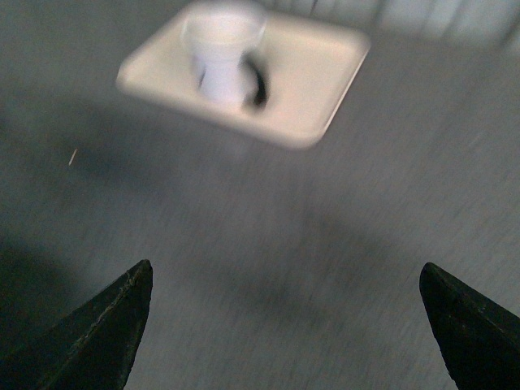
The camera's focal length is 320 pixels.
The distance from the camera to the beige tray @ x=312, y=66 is 0.458 meters.
